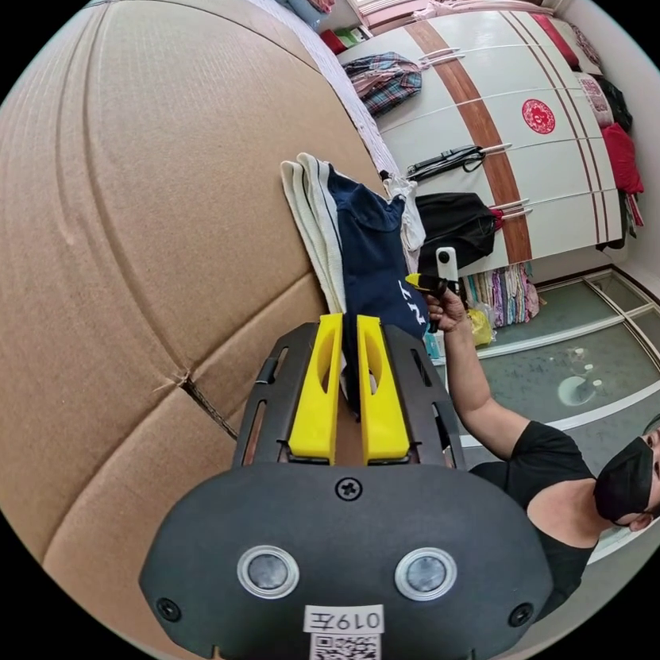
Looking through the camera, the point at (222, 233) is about 7.8 in away.
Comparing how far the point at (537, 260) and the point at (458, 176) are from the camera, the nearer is the point at (458, 176).
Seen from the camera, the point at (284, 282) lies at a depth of 10.6 in.
